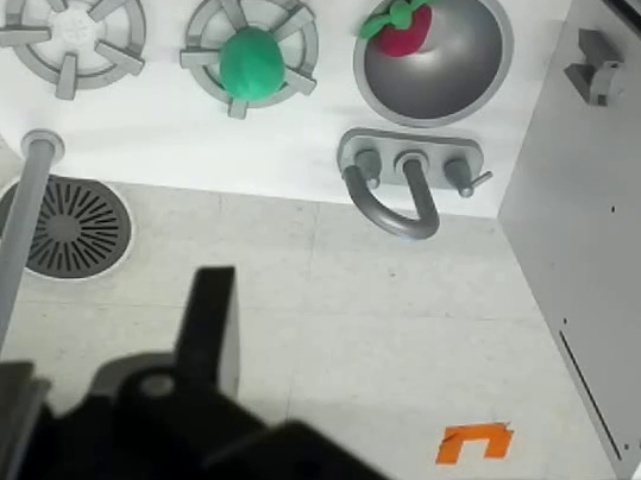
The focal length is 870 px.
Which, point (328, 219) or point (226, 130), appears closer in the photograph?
point (226, 130)

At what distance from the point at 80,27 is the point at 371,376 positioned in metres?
1.005

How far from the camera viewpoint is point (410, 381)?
1.689m

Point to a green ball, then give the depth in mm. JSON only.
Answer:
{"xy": [250, 64], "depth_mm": 815}

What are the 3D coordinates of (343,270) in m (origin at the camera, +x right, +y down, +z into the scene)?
(0.039, 0.052, 1.520)

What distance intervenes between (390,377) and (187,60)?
3.167 ft

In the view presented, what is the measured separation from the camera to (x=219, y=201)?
1.455m

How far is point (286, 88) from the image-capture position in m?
0.892

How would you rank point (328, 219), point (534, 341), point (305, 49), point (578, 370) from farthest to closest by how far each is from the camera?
point (534, 341), point (328, 219), point (305, 49), point (578, 370)

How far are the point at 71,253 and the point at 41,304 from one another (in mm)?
132

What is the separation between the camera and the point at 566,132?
0.835m

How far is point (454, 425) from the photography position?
1.776 meters

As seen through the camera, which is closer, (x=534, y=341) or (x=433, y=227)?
(x=433, y=227)

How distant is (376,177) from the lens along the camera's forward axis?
3.012 ft

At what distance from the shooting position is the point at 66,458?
0.111 m

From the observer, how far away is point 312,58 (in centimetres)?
87.7

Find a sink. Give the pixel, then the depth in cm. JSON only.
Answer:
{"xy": [460, 64], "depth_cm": 90.3}

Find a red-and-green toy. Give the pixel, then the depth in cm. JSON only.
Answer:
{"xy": [401, 35], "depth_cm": 87.2}

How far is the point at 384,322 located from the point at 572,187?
818 millimetres

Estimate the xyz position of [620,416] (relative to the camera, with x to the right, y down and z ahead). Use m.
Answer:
(0.235, 0.138, 0.689)
